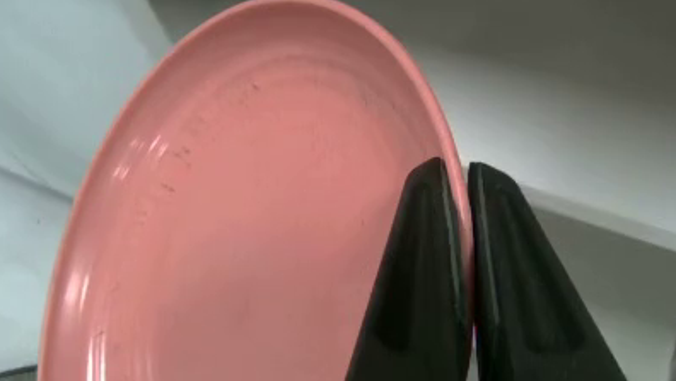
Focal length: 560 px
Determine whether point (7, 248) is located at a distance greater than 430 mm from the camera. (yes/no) yes
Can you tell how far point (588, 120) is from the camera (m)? 0.324
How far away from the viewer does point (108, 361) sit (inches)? 8.4
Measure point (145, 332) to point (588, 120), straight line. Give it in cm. 26.3
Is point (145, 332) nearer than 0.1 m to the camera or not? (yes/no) no
